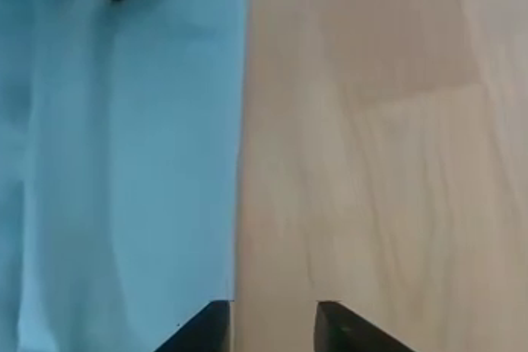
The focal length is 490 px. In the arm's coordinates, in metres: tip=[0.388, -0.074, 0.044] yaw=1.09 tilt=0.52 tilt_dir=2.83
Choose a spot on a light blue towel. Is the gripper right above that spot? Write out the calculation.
Light blue towel: pixel (31, 250)
Going straight down, the gripper lands at: (279, 324)
Error right in the image ≈ -0.080 m
Error up in the image ≈ 0.024 m
Image right, in the arm's axes = (cos(yaw), sin(yaw)) = (cos(1.09), sin(1.09)) = (0.462, 0.887)
Image up, in the arm's axes = (-sin(yaw), cos(yaw)) = (-0.887, 0.462)
Move = error right · image right + error up · image up = -0.080 · (0.462, 0.887) + 0.024 · (-0.887, 0.462) = (-0.058, -0.060) m
Target = tip + move = (0.388, -0.074) + (-0.058, -0.060) = (0.330, -0.134) m
Distance to move = √((-0.058)² + (-0.060)²) = 0.083 m
Lined up (within 0.02 m)? 0.083 ≥ 0.02, so no
